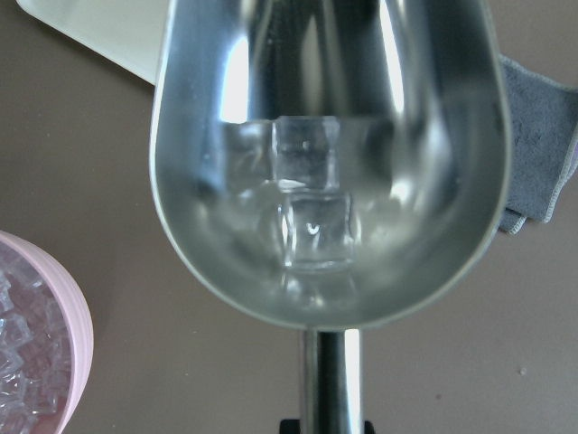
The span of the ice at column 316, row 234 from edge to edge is 17 millimetres.
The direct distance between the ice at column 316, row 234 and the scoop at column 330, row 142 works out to 26 millimetres.
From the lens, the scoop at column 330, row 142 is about 111 millimetres away.
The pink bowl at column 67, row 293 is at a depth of 299 millimetres.
